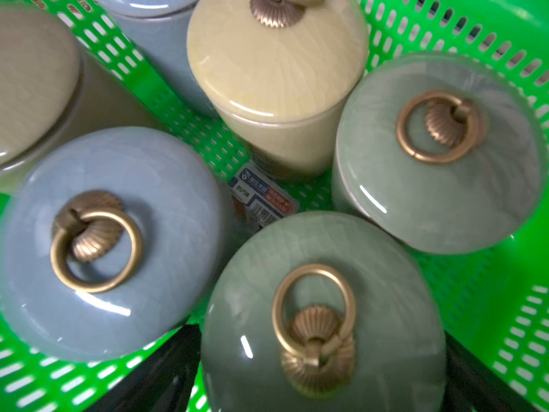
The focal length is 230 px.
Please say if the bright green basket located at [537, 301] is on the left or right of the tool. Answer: Right
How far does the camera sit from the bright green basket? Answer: 0.138 m
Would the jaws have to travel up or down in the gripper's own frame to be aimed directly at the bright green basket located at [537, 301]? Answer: Down
